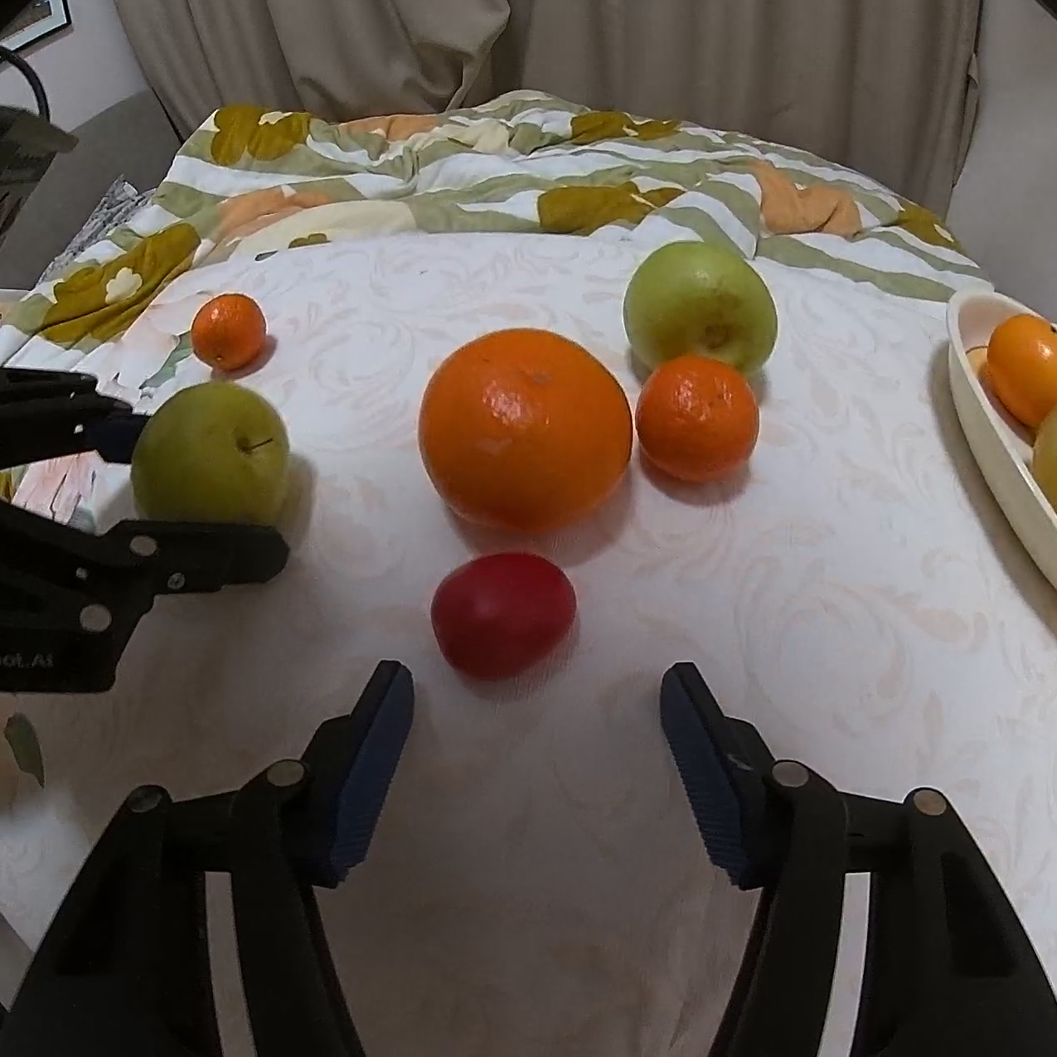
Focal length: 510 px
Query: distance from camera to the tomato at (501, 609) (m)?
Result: 0.112 meters
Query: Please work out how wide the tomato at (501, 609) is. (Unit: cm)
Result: 3.4 centimeters
